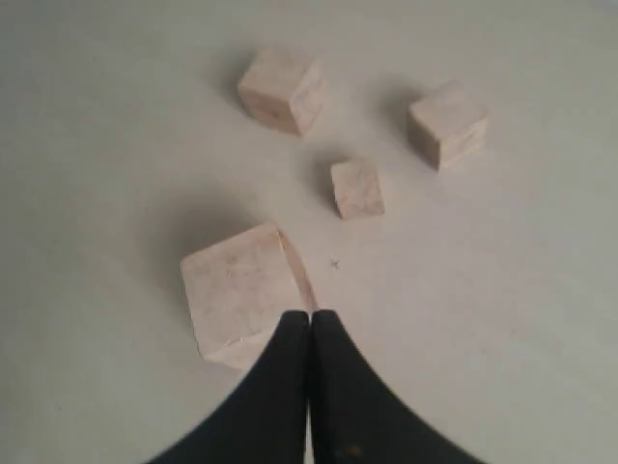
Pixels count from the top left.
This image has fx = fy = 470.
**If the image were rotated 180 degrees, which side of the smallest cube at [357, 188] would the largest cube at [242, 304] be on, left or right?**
right

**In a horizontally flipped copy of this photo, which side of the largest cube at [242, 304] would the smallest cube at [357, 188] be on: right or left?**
left

